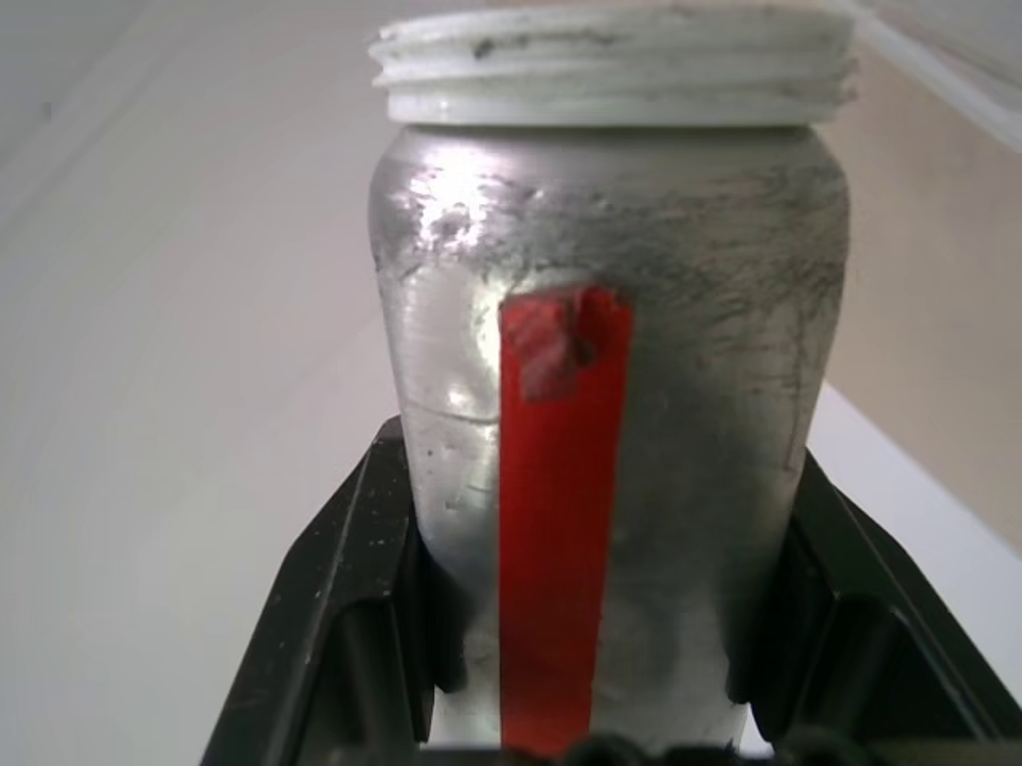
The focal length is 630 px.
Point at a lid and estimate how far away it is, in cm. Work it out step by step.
Location: (473, 80)
Edge pixels: (380, 63), (851, 63)
Apparent span = 851 - 380 = 471 px
Real span: about 4.3 cm
Distance from the camera = focal length * real span / apparent span = 630 * 4.3 / 471 = 5.8 cm
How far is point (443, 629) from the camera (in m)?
0.069
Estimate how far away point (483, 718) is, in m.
0.072
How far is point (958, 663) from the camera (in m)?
0.057
